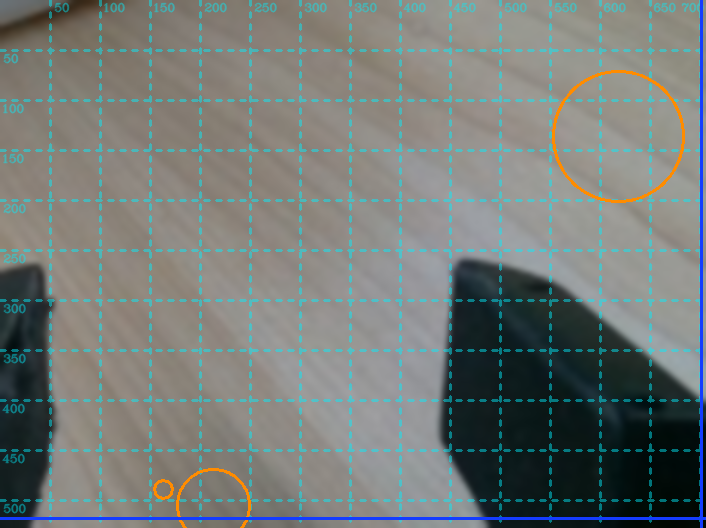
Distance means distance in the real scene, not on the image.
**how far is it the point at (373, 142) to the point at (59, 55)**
72 millimetres

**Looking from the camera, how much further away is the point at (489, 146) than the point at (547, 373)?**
94 millimetres

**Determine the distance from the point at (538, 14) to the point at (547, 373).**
129 millimetres

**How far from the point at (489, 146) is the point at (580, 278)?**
31 millimetres

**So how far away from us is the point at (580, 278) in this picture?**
162 millimetres

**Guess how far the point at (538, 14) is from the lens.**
195 millimetres

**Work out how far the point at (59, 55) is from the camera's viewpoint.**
189 millimetres

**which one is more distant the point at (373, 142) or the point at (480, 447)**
the point at (373, 142)

